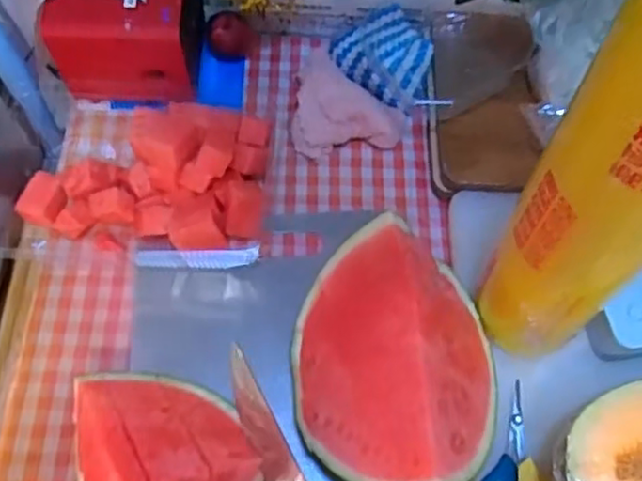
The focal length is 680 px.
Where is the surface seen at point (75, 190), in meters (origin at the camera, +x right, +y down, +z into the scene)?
(-0.225, -0.047, 0.635)

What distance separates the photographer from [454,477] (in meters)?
0.451

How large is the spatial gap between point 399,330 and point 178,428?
175mm

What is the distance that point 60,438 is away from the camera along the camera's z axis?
0.564 m

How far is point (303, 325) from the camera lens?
21.99 inches

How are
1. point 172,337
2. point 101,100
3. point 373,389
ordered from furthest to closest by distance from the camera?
1. point 101,100
2. point 172,337
3. point 373,389

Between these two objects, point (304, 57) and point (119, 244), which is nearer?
point (119, 244)

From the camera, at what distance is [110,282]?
0.625 metres

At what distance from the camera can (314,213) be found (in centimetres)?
66.1

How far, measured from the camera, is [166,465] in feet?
1.530

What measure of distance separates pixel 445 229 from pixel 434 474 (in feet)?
0.894

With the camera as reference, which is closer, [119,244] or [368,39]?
[119,244]

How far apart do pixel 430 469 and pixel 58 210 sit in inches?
15.95

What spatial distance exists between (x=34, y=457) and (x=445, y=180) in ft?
1.413

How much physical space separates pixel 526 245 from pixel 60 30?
17.53 inches

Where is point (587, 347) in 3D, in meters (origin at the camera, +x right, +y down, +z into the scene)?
(0.230, 0.092, 0.574)

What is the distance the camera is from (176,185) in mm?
637

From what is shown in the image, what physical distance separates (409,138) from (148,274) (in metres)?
0.296

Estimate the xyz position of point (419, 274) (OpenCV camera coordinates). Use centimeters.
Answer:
(7.5, 2.6, 50.8)

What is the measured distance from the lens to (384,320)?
1.653 ft

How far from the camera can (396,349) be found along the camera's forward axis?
1.599 feet

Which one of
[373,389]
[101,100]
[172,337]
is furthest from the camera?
[101,100]

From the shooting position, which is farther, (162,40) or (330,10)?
(330,10)
